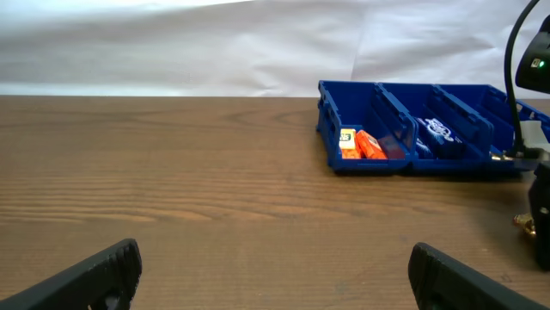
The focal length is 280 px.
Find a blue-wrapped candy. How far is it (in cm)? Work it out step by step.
Position in the image: (442, 140)
Endpoints: (417, 117), (458, 158)
Apparent span = sqrt((458 - 417)^2 + (158 - 117)^2) = 58 px
True span: about 8.7 cm
Distance = focal length * true span / apparent span = 280 * 8.7 / 58 = 42.0 cm
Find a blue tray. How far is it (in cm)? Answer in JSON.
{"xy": [376, 108], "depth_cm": 44.5}
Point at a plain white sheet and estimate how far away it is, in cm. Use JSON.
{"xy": [119, 47], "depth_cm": 55.1}
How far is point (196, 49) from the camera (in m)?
0.555
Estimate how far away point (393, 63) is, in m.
0.578
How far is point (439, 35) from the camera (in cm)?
55.1
